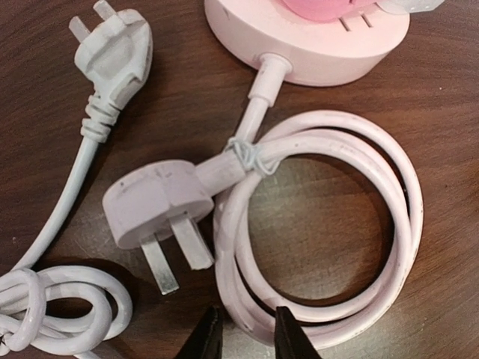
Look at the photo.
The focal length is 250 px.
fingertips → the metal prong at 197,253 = 4 centimetres
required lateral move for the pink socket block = Right
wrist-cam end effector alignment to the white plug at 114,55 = 5 centimetres left and 10 centimetres up
